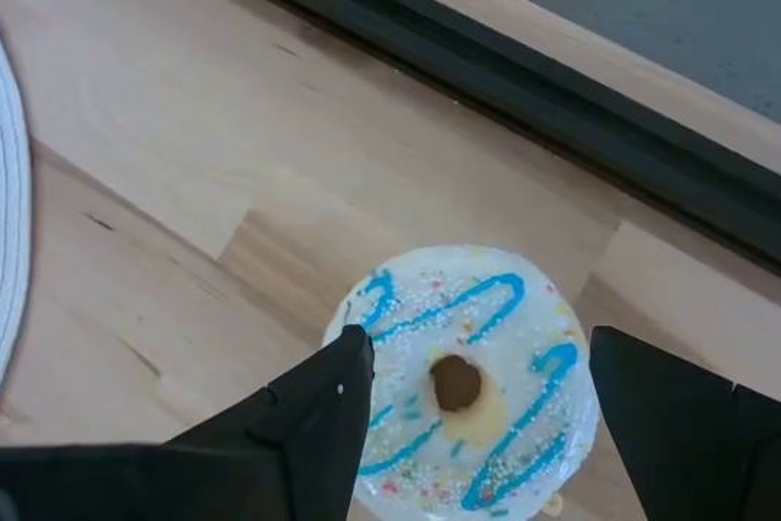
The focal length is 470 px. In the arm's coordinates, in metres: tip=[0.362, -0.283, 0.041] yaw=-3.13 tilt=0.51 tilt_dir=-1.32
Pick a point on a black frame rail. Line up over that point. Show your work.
Black frame rail: at (582, 125)
Where the gripper would land: (486, 344)
Offset right in the image ≈ 0.030 m
Offset up in the image ≈ 0.067 m
Image right, in the arm's axes = (cos(yaw), sin(yaw)) = (cos(-3.13), sin(-3.13)) = (-1.000, -0.012)
Image up, in the arm's axes = (-sin(yaw), cos(yaw)) = (0.012, -1.000)
Move = offset right × image right + offset up × image up = 0.030 × (-1.000, -0.012) + 0.067 × (0.012, -1.000) = (-0.029, -0.067) m
Goal = tip + move = (0.362, -0.283) + (-0.029, -0.067) = (0.333, -0.350) m
Distance to move = √((-0.029)² + (-0.067)²) = 0.073 m
Lined up already (within 0.02 m)? 0.073 ≥ 0.02, so no
